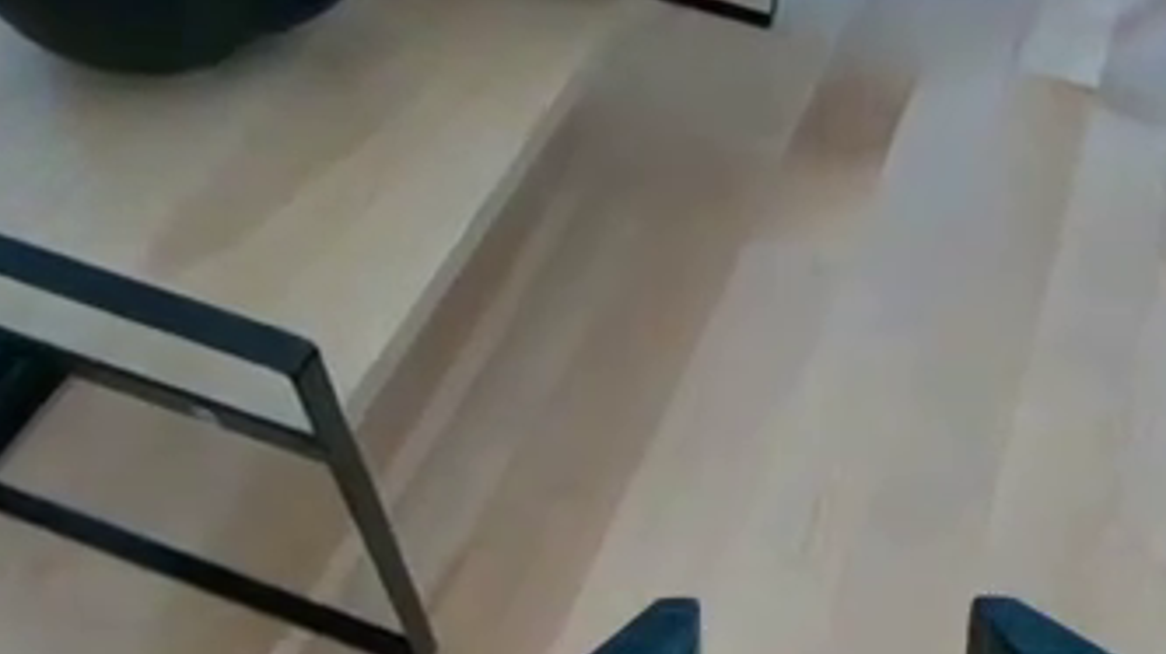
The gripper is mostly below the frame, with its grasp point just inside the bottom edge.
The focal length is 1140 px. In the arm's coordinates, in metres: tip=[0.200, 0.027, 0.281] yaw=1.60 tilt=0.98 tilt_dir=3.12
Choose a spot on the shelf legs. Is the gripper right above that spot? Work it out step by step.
Shelf legs: pixel (351, 484)
Spot straight below the gripper: below the image
Offset right in the image ≈ -0.099 m
Offset up in the image ≈ 0.123 m
Image right, in the arm's axes = (cos(yaw), sin(yaw)) = (cos(1.60), sin(1.60)) = (-0.029, 1.000)
Image up, in the arm's axes = (-sin(yaw), cos(yaw)) = (-1.000, -0.029)
Move = offset right × image right + offset up × image up = -0.099 × (-0.029, 1.000) + 0.123 × (-1.000, -0.029) = (-0.120, -0.103) m
Goal = tip + move = (0.200, 0.027) + (-0.120, -0.103) = (0.080, -0.076) m
Distance to move = √((-0.120)² + (-0.103)²) = 0.158 m
Lined up (within 0.02 m)? 0.158 ≥ 0.02, so no
